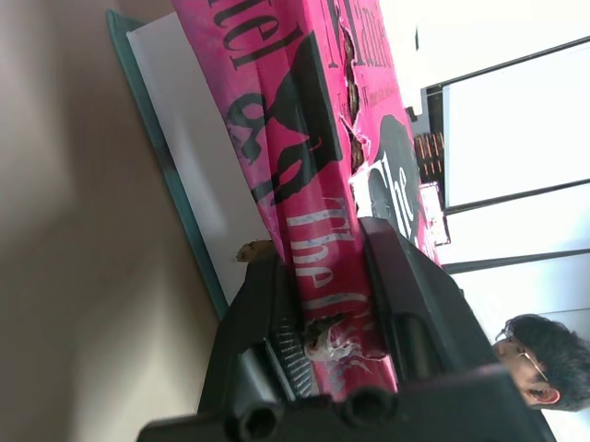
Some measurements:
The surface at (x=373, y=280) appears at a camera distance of 7 cm.
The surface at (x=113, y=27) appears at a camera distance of 12 cm.
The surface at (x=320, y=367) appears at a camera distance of 8 cm.
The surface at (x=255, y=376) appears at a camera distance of 7 cm.
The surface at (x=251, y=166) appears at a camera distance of 7 cm.
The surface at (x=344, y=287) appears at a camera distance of 8 cm.
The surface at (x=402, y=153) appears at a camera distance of 16 cm.
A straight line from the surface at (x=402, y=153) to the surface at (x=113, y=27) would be 12 cm long.
